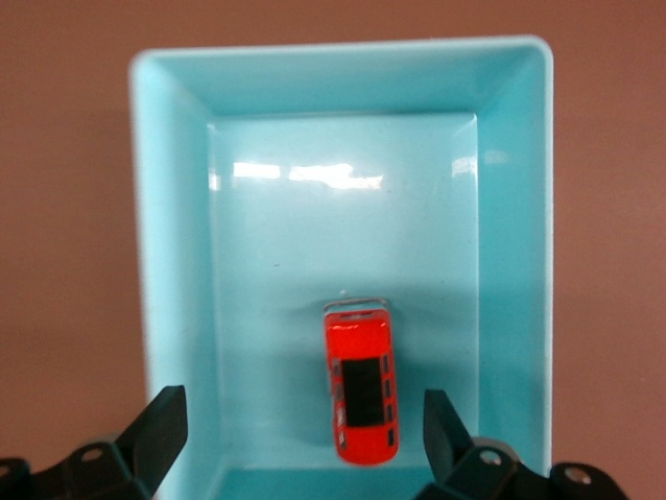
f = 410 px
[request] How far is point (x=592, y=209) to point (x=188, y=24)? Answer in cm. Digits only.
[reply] 36.4
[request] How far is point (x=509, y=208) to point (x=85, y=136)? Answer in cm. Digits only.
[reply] 34.0
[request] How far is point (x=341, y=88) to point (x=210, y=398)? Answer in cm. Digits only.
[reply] 25.7
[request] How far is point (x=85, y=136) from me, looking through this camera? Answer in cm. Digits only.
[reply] 33.4
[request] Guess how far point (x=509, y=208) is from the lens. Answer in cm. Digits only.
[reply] 28.0
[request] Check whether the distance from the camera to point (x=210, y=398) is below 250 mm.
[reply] No.
